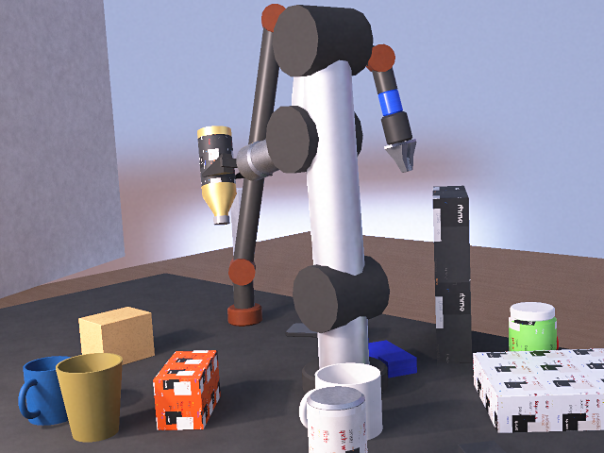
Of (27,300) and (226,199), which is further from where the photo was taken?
(27,300)

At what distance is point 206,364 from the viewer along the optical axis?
45.08 inches

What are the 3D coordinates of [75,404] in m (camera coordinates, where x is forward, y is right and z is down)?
(1.061, -0.312, 0.244)

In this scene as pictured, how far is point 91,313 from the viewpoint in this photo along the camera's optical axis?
180.5 centimetres

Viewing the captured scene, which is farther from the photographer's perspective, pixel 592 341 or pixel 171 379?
pixel 592 341

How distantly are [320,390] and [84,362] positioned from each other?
0.418m

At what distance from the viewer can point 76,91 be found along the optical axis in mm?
6095

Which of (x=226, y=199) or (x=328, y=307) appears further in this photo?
(x=226, y=199)

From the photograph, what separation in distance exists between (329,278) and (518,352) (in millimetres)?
324

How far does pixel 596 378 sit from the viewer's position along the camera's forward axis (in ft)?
3.519

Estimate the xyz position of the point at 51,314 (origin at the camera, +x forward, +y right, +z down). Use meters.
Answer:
(1.816, -0.589, 0.207)

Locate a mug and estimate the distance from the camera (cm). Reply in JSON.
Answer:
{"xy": [42, 393], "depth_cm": 113.6}

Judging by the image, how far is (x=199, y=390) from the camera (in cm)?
108.9

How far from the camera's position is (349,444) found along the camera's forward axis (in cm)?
84.4

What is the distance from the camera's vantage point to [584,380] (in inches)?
42.04

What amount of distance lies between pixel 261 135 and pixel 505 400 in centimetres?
78.3

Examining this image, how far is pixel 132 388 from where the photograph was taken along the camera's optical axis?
128.4cm

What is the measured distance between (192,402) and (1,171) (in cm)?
467.4
